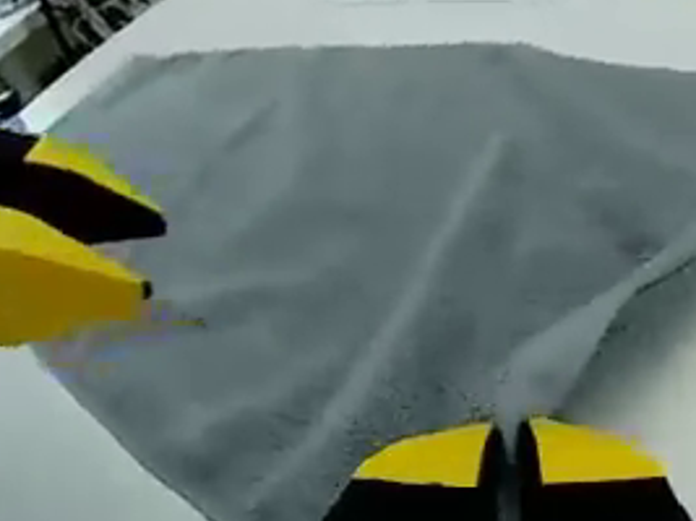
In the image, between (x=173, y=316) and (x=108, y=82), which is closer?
(x=173, y=316)

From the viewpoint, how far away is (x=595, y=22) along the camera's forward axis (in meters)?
0.359

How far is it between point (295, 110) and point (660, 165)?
262 mm

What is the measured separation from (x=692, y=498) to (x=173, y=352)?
23.8cm

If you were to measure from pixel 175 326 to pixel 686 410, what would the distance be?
0.795 ft

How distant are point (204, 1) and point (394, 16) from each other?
417mm

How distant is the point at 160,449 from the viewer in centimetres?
23.7

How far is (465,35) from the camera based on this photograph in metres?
0.403

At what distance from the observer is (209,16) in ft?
2.216

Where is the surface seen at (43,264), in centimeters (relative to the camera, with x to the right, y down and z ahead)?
(-7.0, 0.4, 11.1)

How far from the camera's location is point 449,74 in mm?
366

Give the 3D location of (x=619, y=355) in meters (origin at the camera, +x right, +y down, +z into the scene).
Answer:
(0.100, 0.039, 0.189)

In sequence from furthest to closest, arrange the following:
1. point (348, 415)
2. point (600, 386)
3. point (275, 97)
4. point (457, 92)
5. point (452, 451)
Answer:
point (275, 97) > point (457, 92) > point (348, 415) > point (600, 386) > point (452, 451)

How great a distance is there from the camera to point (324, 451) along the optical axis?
8.28 inches

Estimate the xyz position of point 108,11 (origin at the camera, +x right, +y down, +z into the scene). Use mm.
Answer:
(-1171, -1054, 2191)

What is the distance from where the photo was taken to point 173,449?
235 millimetres

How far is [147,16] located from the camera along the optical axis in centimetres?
82.9

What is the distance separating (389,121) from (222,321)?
0.168 m

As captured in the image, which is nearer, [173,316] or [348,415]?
[348,415]

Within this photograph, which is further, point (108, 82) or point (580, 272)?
point (108, 82)

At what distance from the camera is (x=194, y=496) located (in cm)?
21.6

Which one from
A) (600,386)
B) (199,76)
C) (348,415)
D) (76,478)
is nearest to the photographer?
(600,386)

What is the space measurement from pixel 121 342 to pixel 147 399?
4.8 centimetres
